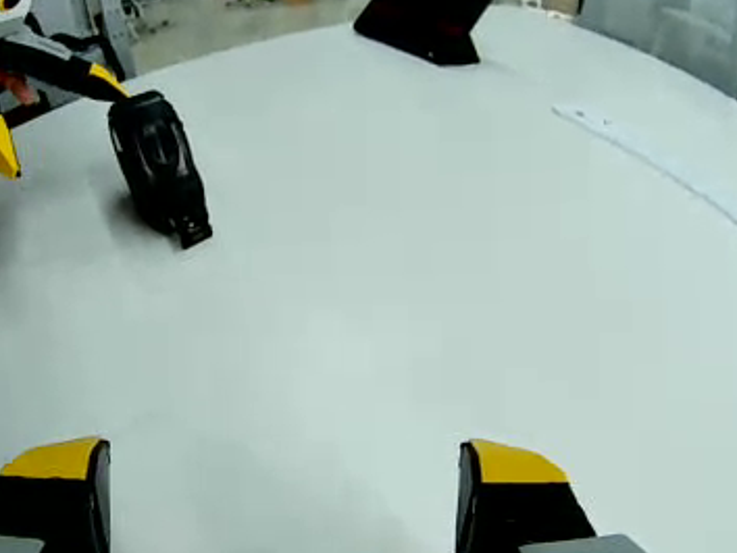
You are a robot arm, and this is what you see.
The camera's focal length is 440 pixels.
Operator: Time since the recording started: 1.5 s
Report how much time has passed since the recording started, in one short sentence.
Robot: 1.5 s have passed since the recording started.
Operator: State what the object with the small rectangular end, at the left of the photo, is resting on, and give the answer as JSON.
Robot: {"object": "object with the small rectangular end", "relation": "on", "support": "white table"}
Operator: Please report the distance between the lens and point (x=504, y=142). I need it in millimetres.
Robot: 379 millimetres
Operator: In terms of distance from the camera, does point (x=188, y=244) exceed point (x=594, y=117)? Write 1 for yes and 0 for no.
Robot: 0
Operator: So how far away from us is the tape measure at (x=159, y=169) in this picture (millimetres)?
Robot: 262 millimetres
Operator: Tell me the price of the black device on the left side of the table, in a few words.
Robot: Can't tell from the photo.
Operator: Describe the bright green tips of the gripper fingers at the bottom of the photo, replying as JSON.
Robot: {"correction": "The gripper fingers at the bottom are not green; they are yellow and black."}
